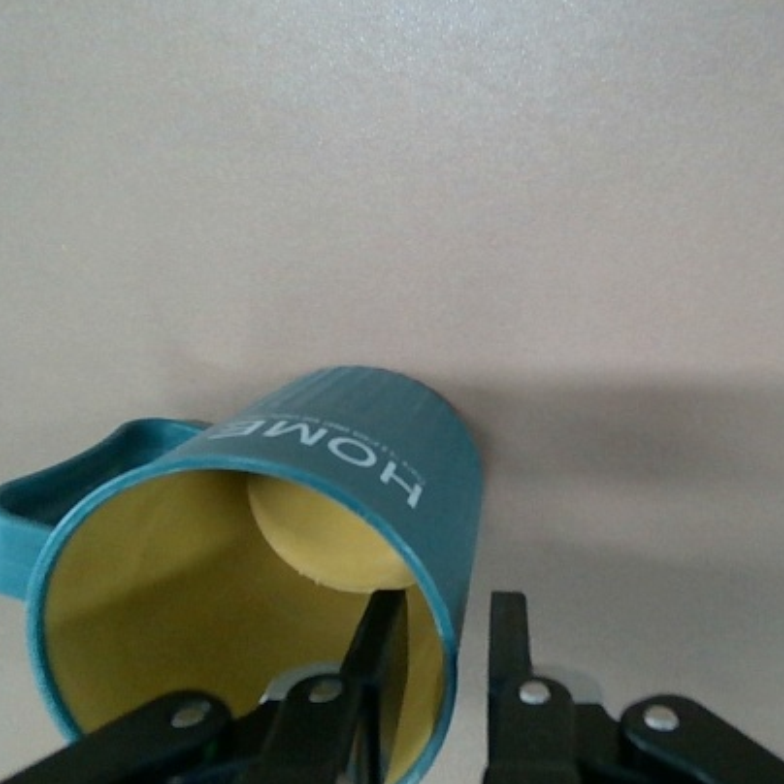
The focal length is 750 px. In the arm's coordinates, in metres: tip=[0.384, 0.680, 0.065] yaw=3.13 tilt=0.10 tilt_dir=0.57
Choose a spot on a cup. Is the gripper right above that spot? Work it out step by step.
Cup: at (264, 555)
Going straight down, the gripper lands at: (452, 637)
Error right in the picture ≈ -0.061 m
Error up in the picture ≈ -0.004 m
Picture right, in the arm's axes = (cos(yaw), sin(yaw)) = (cos(3.13), sin(3.13)) = (-1.000, 0.012)
Picture up, in the arm's axes = (-sin(yaw), cos(yaw)) = (-0.012, -1.000)
Move = error right × picture right + error up × picture up = -0.061 × (-1.000, 0.012) + (-0.004) × (-0.012, -1.000) = (0.061, 0.003) m
Target = tip + move = (0.384, 0.680) + (0.061, 0.003) = (0.445, 0.683) m
Length of the move = √(0.061² + 0.003²) = 0.061 m
Lined up (within 0.02 m)? 0.061 ≥ 0.02, so no
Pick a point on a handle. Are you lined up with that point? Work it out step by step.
Handle: at (61, 488)
Going straight down, the gripper lands at: (452, 637)
Error right in the picture ≈ -0.094 m
Error up in the picture ≈ 0.029 m
Picture right, in the arm's axes = (cos(yaw), sin(yaw)) = (cos(3.13), sin(3.13)) = (-1.000, 0.012)
Picture up, in the arm's axes = (-sin(yaw), cos(yaw)) = (-0.012, -1.000)
Move = error right × picture right + error up × picture up = -0.094 × (-1.000, 0.012) + 0.029 × (-0.012, -1.000) = (0.094, -0.030) m
Target = tip + move = (0.384, 0.680) + (0.094, -0.030) = (0.478, 0.650) m
Length of the move = √(0.094² + (-0.030)²) = 0.099 m
Lined up (within 0.02 m)? 0.099 ≥ 0.02, so no
